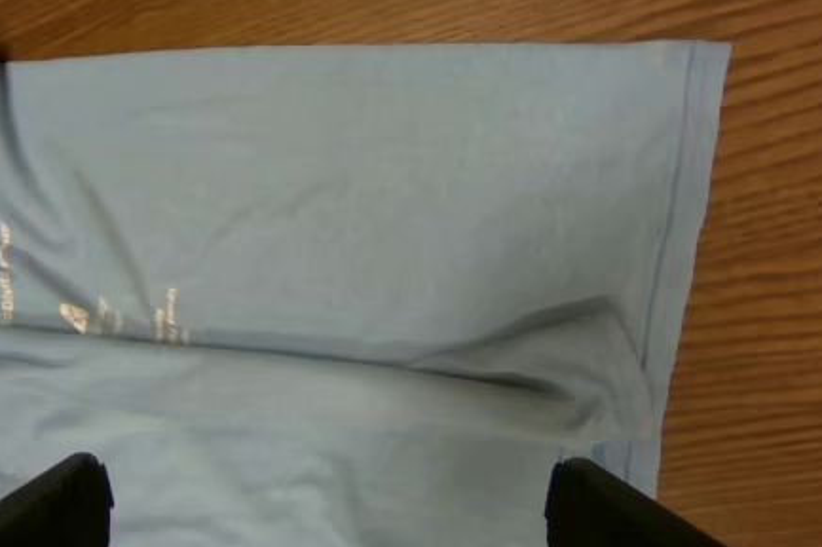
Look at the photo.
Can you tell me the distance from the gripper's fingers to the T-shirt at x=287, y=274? The T-shirt at x=287, y=274 is located 24.3 cm from the end effector's fingertips.
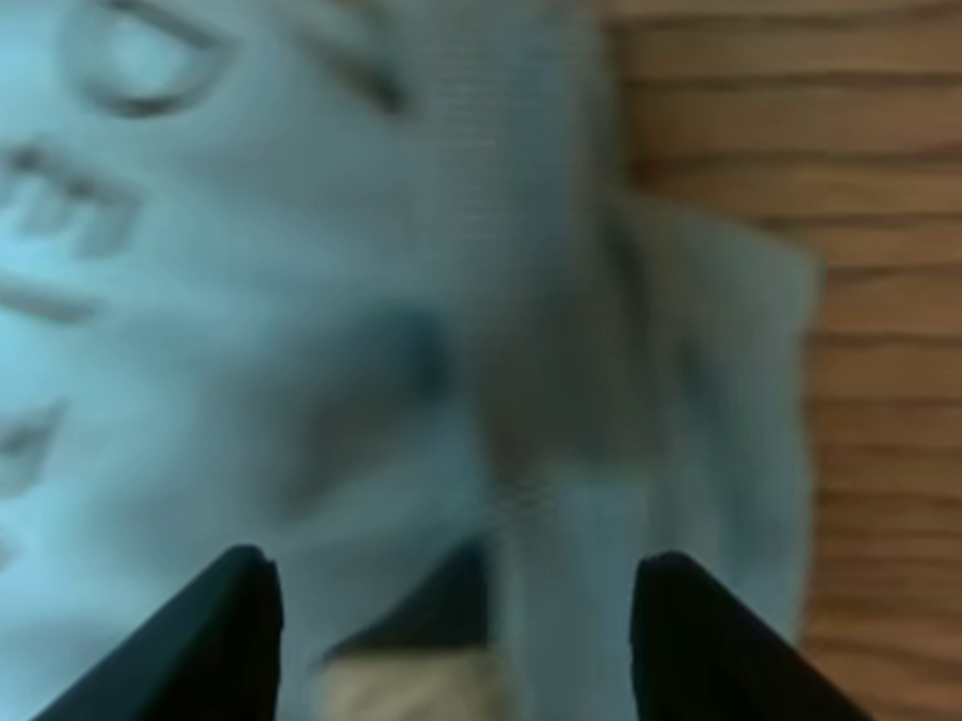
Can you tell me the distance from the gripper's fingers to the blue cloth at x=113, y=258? The blue cloth at x=113, y=258 is located 5.0 cm from the end effector's fingertips.
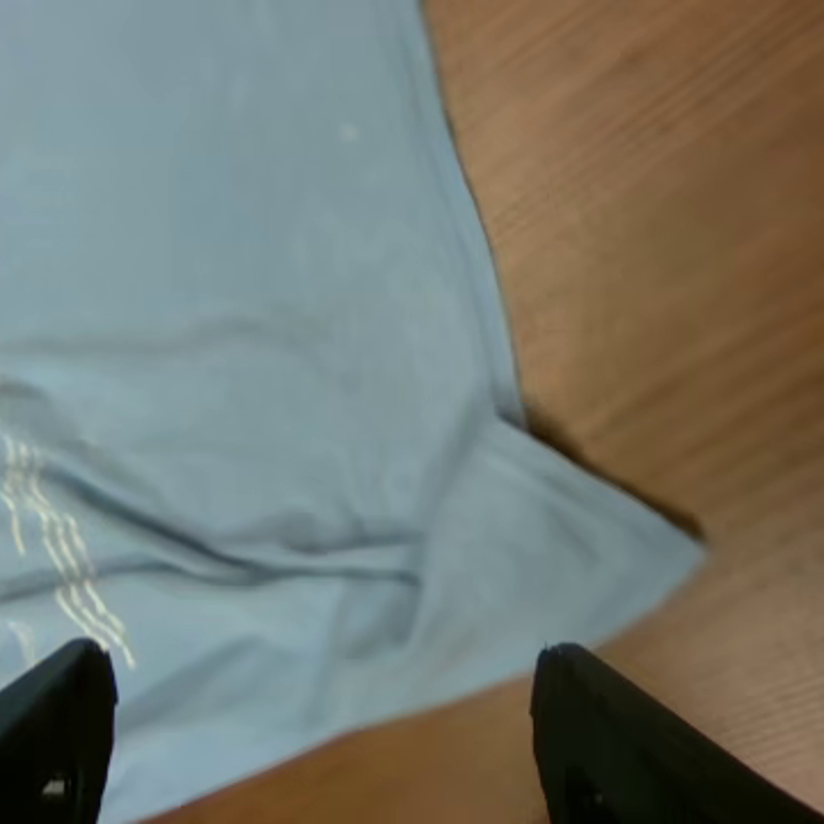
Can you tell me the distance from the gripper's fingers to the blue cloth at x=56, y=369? The blue cloth at x=56, y=369 is located 29.7 cm from the end effector's fingertips.
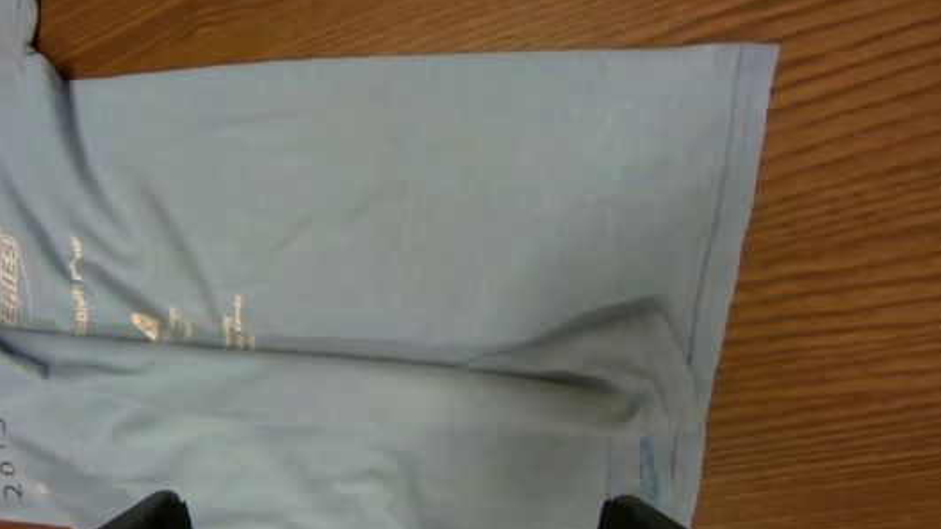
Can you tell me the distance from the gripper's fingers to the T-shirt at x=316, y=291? The T-shirt at x=316, y=291 is located 24.7 cm from the end effector's fingertips.
